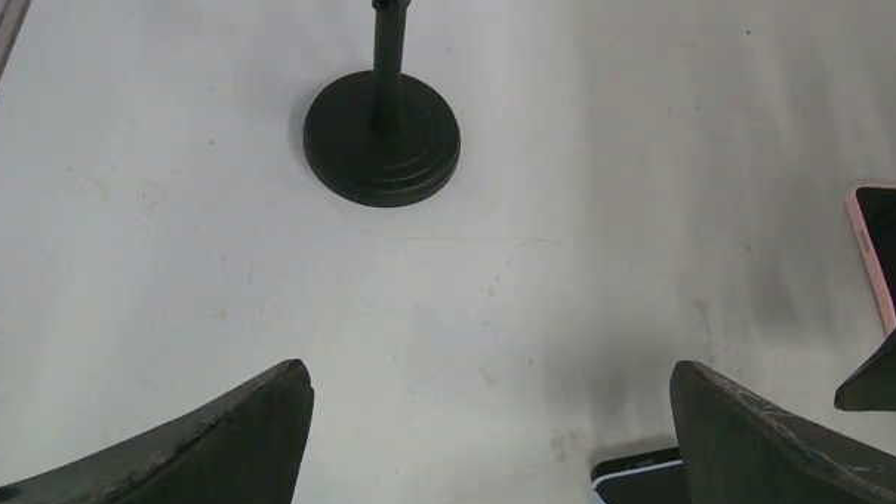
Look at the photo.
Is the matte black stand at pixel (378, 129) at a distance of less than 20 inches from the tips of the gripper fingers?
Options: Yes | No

Yes

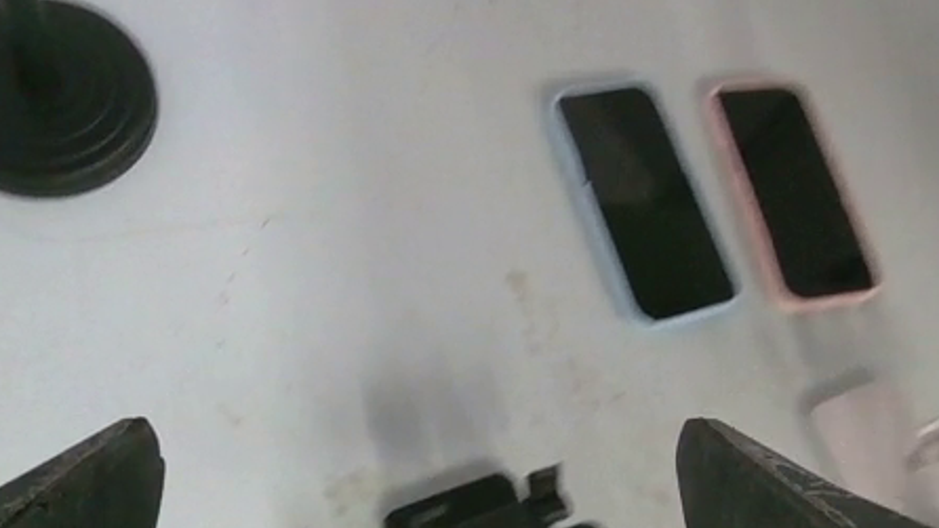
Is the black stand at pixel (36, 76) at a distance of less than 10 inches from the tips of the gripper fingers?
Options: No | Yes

No

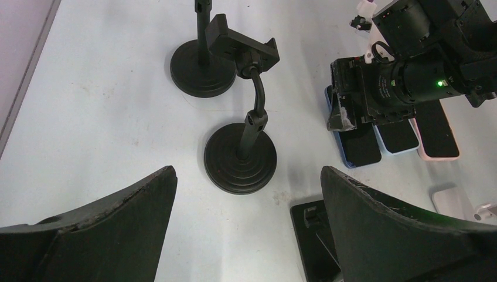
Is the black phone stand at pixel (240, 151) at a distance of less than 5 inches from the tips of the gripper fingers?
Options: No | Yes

No

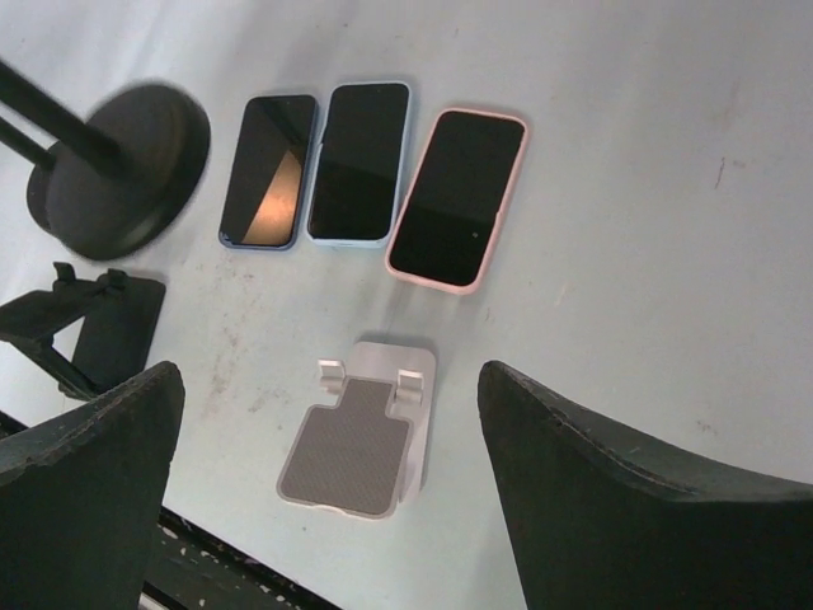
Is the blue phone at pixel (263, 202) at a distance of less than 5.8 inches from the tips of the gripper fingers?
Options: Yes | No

No

